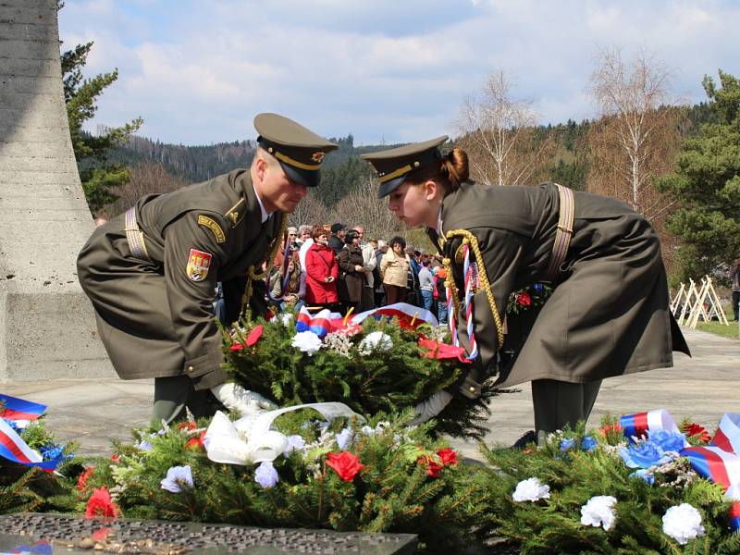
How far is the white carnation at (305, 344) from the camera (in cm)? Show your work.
Endpoints: (294, 335), (319, 349)
Real size ≈ 12.3 cm
Size in the image = sqrt((319 - 294)^2 + (349 - 335)^2) = 29 px
Focal length ≈ 930 px
Depth = focal length * real size / size in the image = 930 * 12.3 / 29 = 394.4 cm
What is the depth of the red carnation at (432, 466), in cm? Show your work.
Endpoints: (417, 460), (441, 473)
Real size ≈ 10.1 cm
Size in the image = sqrt((441 - 417)^2 + (473 - 460)^2) = 27 px
Depth = focal length * real size / size in the image = 930 * 10.1 / 27 = 347.9 cm
